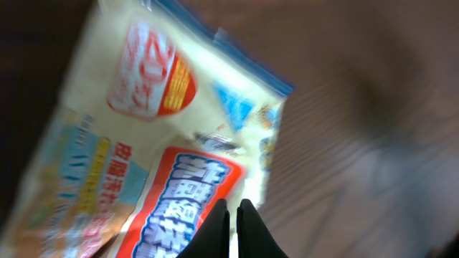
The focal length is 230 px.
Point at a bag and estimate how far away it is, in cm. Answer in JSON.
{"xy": [143, 136], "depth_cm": 13.0}
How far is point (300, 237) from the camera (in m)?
0.197
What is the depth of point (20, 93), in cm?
11.1
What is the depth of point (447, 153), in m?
0.331
